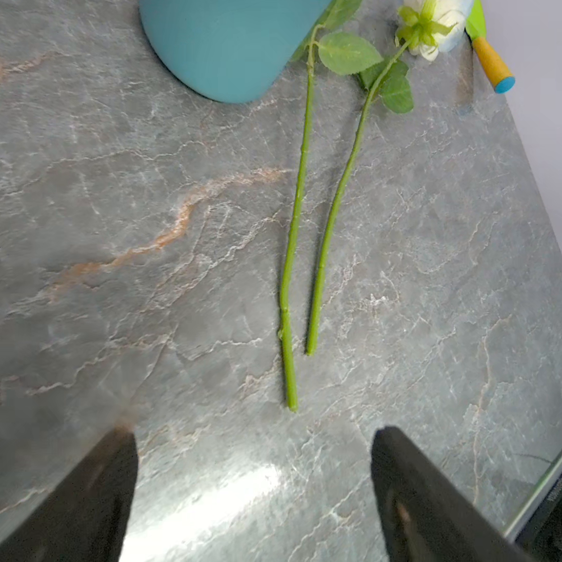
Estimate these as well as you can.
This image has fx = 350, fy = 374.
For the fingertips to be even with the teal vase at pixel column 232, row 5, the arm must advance 149 millimetres.
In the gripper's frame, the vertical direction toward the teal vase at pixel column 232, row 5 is up.
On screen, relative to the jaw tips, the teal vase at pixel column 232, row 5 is higher.
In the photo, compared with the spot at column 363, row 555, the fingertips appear higher.
